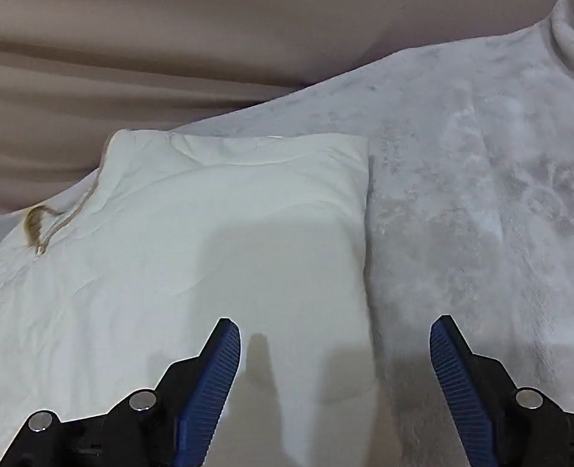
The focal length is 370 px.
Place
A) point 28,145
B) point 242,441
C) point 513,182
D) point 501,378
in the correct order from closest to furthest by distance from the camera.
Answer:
point 501,378 < point 242,441 < point 513,182 < point 28,145

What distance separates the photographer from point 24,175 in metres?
0.402

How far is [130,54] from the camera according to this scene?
0.317 metres

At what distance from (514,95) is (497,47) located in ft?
0.211

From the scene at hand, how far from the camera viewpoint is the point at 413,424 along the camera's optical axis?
122mm

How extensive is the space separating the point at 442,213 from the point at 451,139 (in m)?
0.054

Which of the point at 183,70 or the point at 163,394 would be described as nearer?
the point at 163,394

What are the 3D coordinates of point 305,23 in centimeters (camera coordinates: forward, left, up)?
(30.7, -1.2, 19.3)

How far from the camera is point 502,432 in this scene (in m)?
0.060

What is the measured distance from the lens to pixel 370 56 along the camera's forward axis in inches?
12.90

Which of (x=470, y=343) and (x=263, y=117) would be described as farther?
(x=263, y=117)

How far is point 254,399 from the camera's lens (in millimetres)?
130

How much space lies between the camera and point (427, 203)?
174 mm

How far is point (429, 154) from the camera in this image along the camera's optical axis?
19.1 centimetres

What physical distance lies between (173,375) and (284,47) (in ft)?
1.052

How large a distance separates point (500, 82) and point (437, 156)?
0.081m

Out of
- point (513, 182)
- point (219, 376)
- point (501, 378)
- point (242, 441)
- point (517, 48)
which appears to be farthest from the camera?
point (517, 48)

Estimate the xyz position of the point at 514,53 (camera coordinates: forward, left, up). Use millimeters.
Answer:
(210, -160, 132)

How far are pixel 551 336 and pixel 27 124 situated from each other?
510mm

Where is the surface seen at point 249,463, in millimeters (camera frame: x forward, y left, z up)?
(115, 16, -81)

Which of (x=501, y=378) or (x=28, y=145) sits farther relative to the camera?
(x=28, y=145)

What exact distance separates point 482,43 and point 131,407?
0.303m

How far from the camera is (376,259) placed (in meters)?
0.170
